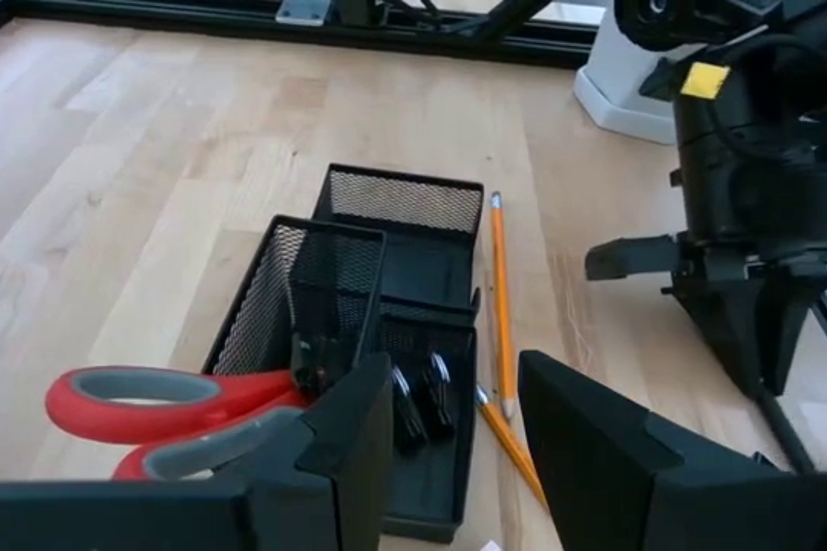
(1) Suppose the pencil at pixel x=506, y=372 leans over sideways onto the scissors at pixel x=183, y=427. Which side of the pencil at pixel x=506, y=372 should be propped, left or right, camera's view?
Solution: left
(2) The gripper is over the scissors at pixel x=183, y=427 and must go to the pencil at pixel x=506, y=372. Which way across the image should it move, right or left?
Solution: right
